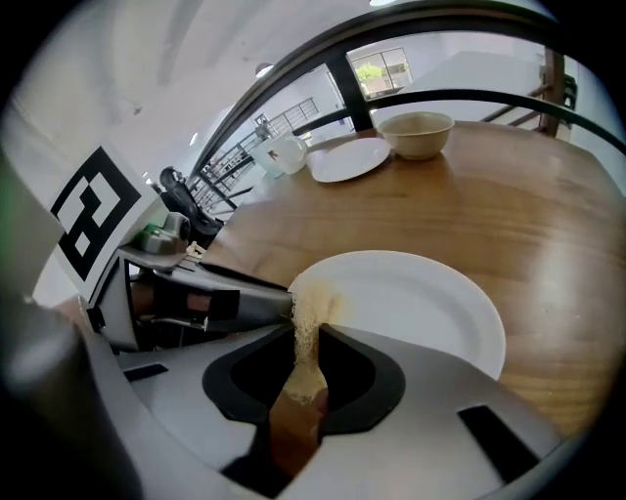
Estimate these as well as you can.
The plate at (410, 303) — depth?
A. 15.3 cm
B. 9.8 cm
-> B
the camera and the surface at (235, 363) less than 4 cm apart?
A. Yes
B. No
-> B
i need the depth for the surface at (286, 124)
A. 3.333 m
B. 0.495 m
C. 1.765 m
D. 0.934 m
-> A
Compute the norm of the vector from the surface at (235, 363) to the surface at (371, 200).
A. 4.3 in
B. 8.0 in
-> B
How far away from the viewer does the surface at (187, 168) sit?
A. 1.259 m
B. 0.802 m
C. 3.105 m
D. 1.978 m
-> C
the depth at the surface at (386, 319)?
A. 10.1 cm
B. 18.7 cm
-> A
